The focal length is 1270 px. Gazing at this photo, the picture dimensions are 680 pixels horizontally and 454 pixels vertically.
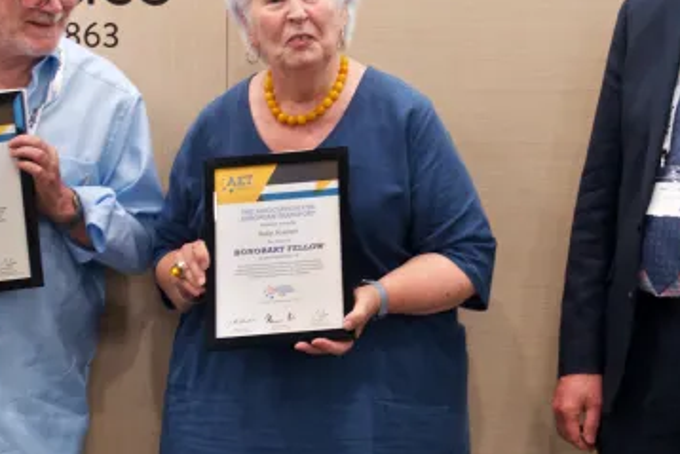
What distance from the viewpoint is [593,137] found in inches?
98.2

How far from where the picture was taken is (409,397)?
2.27m

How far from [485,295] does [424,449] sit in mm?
294

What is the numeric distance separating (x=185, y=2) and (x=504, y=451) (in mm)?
1161

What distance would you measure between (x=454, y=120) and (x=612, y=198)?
409 mm

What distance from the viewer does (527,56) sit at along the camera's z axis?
2.73 m

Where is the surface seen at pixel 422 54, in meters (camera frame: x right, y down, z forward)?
(0.17, -0.36, 2.70)

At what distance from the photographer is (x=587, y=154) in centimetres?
250

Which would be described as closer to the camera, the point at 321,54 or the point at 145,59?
the point at 321,54

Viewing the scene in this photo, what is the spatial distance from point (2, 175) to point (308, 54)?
576 millimetres

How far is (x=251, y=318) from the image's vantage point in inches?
84.3

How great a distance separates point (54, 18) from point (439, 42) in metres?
0.84

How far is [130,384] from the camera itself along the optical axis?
2649mm

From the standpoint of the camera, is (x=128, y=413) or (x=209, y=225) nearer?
(x=209, y=225)

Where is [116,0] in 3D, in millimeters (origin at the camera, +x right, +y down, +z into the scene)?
(-464, -469, 2634)

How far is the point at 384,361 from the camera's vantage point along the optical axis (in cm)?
227

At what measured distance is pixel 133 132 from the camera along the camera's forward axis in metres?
2.42

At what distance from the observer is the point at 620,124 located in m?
2.46

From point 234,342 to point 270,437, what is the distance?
0.72 ft

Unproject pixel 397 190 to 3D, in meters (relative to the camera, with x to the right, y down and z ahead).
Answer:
(0.10, -0.06, 2.25)
